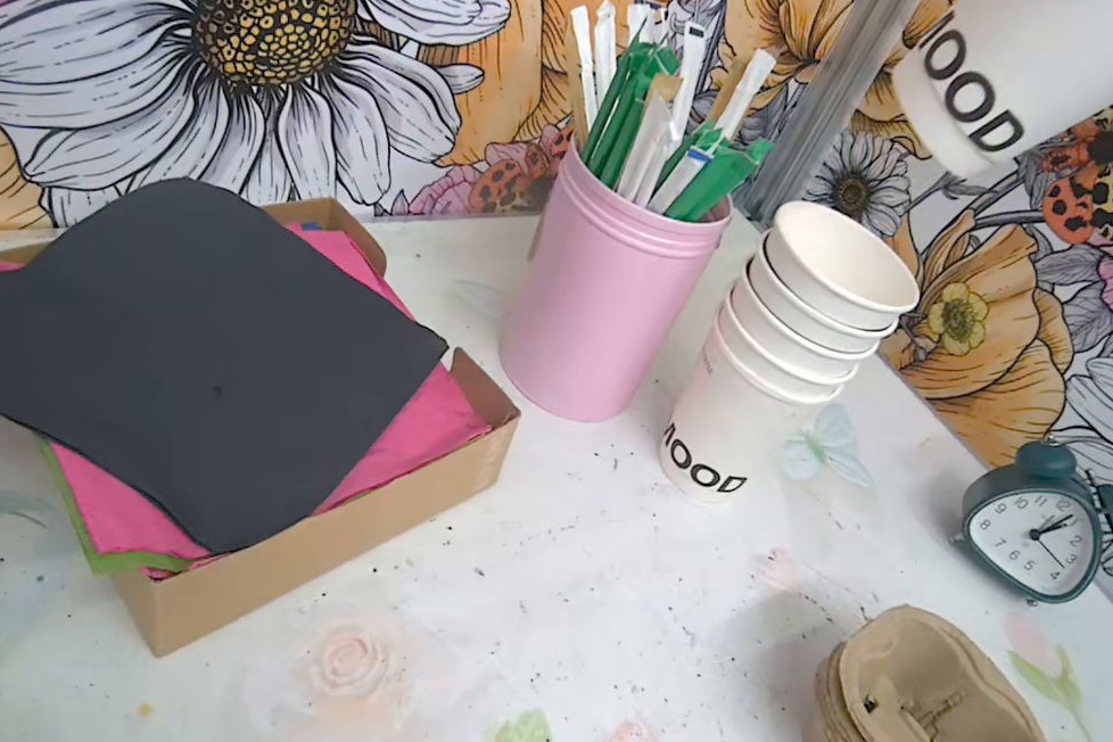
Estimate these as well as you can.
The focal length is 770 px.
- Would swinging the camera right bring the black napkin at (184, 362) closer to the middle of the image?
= no
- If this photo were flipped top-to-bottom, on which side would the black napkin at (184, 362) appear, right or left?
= left
